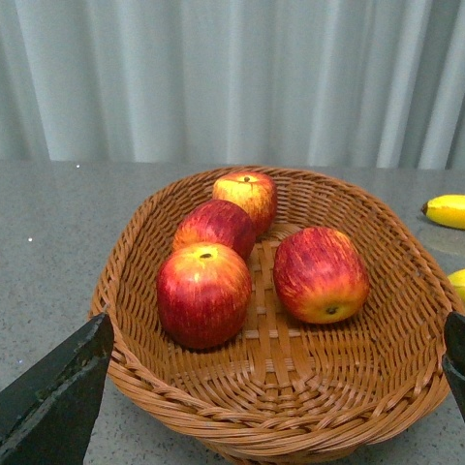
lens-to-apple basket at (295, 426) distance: 167mm
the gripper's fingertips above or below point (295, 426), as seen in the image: above
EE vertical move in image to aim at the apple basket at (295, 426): down
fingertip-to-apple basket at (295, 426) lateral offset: right: 17mm
